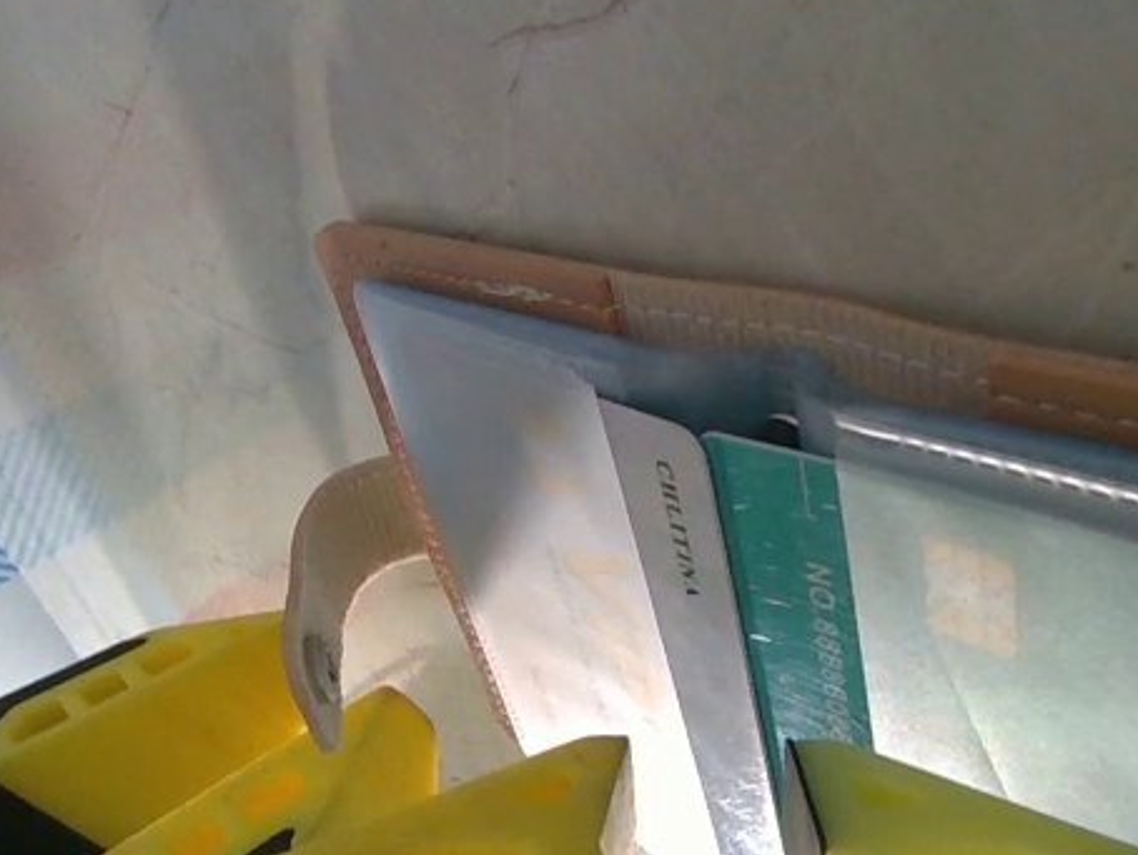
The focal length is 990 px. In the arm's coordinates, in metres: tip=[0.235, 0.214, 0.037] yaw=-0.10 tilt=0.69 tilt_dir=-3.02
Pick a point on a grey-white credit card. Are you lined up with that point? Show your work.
Grey-white credit card: at (678, 577)
Spot straight below the gripper: (808, 680)
Gap right in the picture ≈ -0.017 m
Gap up in the picture ≈ 0.005 m
Picture right, in the arm's axes = (cos(yaw), sin(yaw)) = (cos(-0.10), sin(-0.10)) = (0.995, -0.100)
Picture up, in the arm's axes = (-sin(yaw), cos(yaw)) = (0.100, 0.995)
Move = gap right × picture right + gap up × picture up = -0.017 × (0.995, -0.100) + 0.005 × (0.100, 0.995) = (-0.016, 0.007) m
Goal = tip + move = (0.235, 0.214) + (-0.016, 0.007) = (0.219, 0.221) m
Distance to move = √((-0.016)² + 0.007²) = 0.017 m
Lined up (within 0.02 m)? 0.017 < 0.02, so yes
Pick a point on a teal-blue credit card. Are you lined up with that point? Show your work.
Teal-blue credit card: at (798, 590)
Spot straight below the gripper: (808, 680)
Gap right in the picture ≈ -0.001 m
Gap up in the picture ≈ 0.013 m
Picture right, in the arm's axes = (cos(yaw), sin(yaw)) = (cos(-0.10), sin(-0.10)) = (0.995, -0.100)
Picture up, in the arm's axes = (-sin(yaw), cos(yaw)) = (0.100, 0.995)
Move = gap right × picture right + gap up × picture up = -0.001 × (0.995, -0.100) + 0.013 × (0.100, 0.995) = (0.000, 0.013) m
Goal = tip + move = (0.235, 0.214) + (0.000, 0.013) = (0.235, 0.227) m
Distance to move = √(0.000² + 0.013²) = 0.013 m
Lined up (within 0.02 m)? 0.013 < 0.02, so yes
